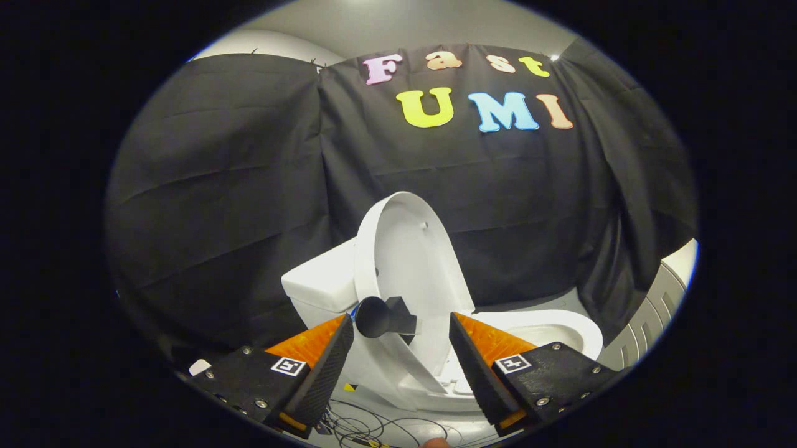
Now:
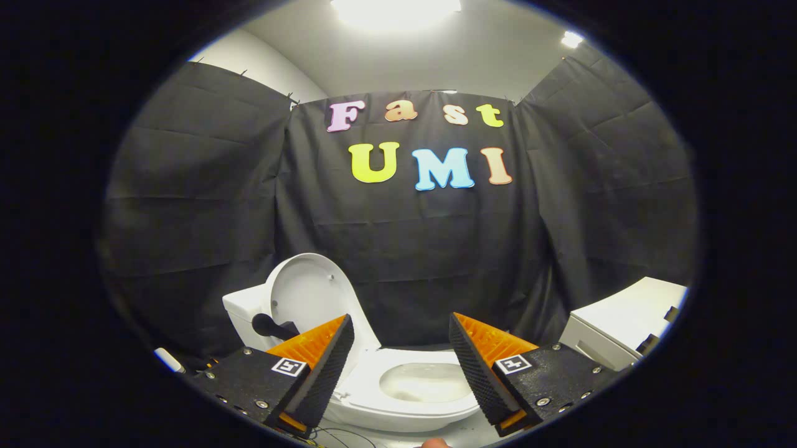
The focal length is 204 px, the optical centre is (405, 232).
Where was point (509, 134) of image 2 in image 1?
[557, 83]
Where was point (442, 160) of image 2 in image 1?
[501, 103]
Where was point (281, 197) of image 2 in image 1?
[328, 153]
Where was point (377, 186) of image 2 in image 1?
[435, 130]
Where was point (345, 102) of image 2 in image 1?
[378, 57]
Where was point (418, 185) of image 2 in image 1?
[482, 127]
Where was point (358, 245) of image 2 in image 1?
[426, 195]
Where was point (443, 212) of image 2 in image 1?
[512, 154]
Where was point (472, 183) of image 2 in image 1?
[536, 125]
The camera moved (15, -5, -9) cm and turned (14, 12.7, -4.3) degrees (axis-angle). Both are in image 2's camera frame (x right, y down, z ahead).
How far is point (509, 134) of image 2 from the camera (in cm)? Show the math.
In image 1: (557, 83)
Lens distortion: too large to triangulate
Estimated depth ≈ 127.2 cm
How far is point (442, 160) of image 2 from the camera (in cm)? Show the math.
In image 1: (501, 103)
Lens distortion: too large to triangulate
Estimated depth ≈ 125.3 cm
